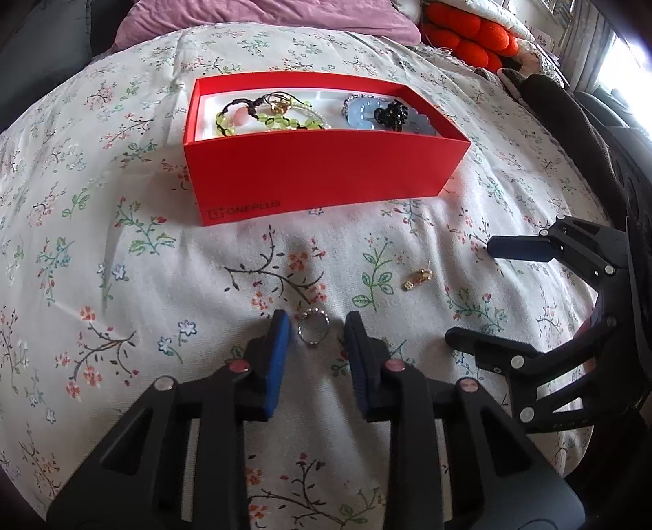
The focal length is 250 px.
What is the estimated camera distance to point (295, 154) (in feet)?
0.37

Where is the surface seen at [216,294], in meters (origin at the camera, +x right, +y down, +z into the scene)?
(-0.048, 0.018, 0.115)

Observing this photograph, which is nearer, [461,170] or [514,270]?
[514,270]

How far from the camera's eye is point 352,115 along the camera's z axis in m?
0.15

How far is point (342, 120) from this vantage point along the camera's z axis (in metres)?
0.15

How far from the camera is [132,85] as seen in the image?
0.20 meters

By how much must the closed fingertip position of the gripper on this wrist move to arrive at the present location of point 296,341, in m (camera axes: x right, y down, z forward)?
(-0.008, 0.004, -0.019)

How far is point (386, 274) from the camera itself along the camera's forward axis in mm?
138

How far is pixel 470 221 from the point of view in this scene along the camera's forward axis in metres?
0.17

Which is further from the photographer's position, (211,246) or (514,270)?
(514,270)

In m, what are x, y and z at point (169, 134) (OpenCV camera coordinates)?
(-0.122, -0.102, 0.166)

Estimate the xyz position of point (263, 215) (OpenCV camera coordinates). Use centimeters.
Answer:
(-3.0, -2.4, 14.2)

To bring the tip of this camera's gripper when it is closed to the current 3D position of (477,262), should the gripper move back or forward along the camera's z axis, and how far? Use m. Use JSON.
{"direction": "forward", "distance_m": 0.021}

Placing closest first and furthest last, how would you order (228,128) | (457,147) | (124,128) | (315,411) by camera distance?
(315,411)
(228,128)
(457,147)
(124,128)

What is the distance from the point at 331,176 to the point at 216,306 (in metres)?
0.09

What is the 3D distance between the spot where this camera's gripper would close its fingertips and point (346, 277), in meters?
0.03

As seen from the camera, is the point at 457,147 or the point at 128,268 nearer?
the point at 128,268

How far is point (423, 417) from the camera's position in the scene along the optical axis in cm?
5.3

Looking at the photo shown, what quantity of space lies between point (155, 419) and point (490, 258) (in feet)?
0.69

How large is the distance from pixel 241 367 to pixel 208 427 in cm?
2.7

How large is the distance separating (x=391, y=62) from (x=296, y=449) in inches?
19.26

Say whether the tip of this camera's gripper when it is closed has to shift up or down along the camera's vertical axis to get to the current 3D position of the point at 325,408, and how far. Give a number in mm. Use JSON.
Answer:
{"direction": "down", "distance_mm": 32}

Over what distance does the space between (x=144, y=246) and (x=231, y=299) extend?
6.0cm

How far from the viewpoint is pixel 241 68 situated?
0.766ft

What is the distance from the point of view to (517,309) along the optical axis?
13.2 cm

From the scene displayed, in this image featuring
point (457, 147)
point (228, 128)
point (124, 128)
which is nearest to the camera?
point (228, 128)

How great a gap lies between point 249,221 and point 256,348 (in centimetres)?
7.6
